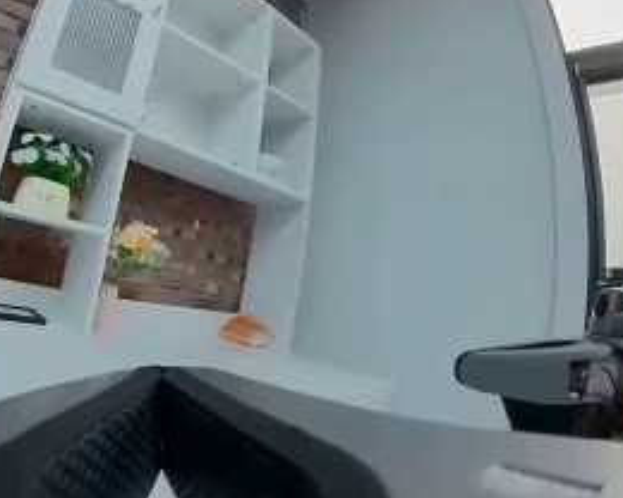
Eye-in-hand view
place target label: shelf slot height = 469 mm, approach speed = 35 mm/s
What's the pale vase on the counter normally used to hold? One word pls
Flowers

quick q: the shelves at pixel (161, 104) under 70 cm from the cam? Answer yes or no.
no

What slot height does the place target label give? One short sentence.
The label gives a shelf slot height of 469 mm.

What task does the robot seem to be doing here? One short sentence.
The task isn't clear, as the gripper is just facing a white shelving unit and isn't visibly holding anything.

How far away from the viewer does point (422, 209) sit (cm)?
147.3 cm

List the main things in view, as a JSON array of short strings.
["white shelving unit", "potted plant with white flowers", "vase of flowers", "orange object", "brick-patterned backing", "plain wall", "black gripper fingers", "grey mechanical arm part"]

